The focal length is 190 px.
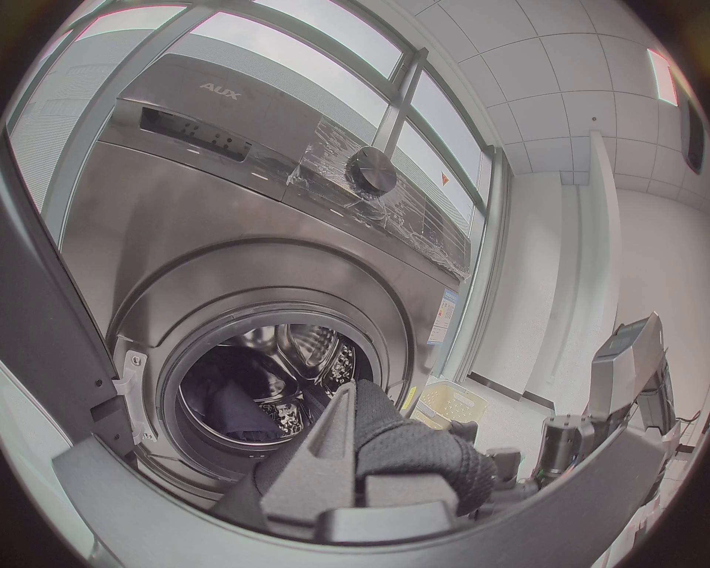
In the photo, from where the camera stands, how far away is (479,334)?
1901mm

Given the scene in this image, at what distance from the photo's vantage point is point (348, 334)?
0.784 ft

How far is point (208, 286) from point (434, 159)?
1809mm

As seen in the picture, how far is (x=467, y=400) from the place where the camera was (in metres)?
0.732

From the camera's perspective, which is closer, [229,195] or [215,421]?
[229,195]

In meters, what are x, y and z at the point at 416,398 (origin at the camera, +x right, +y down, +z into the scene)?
(0.132, 0.244, 0.362)

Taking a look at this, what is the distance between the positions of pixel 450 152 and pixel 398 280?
179.0cm

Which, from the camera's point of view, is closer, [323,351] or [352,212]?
[352,212]

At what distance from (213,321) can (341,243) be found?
5.99 inches

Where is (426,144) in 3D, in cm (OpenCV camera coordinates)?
(58.1, -113.2, 129.5)

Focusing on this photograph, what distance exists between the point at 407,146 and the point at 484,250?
136.3cm

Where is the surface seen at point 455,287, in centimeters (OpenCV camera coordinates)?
(20.1, 0.7, 35.9)

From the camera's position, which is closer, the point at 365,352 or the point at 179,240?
the point at 179,240

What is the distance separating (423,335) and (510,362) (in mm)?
2296

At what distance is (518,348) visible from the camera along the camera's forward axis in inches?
66.39

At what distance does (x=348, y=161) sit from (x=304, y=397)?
0.603 meters

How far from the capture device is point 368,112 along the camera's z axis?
99.7 centimetres

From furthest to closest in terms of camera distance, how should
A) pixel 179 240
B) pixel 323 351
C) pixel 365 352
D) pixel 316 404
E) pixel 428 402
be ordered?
pixel 428 402 > pixel 323 351 > pixel 316 404 > pixel 365 352 > pixel 179 240

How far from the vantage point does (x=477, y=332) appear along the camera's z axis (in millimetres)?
1861

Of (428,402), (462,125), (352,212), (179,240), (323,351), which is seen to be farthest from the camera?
(462,125)

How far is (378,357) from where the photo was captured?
27.8 centimetres

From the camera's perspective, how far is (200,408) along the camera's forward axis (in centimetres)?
30.5

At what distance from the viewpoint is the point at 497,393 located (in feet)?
5.636
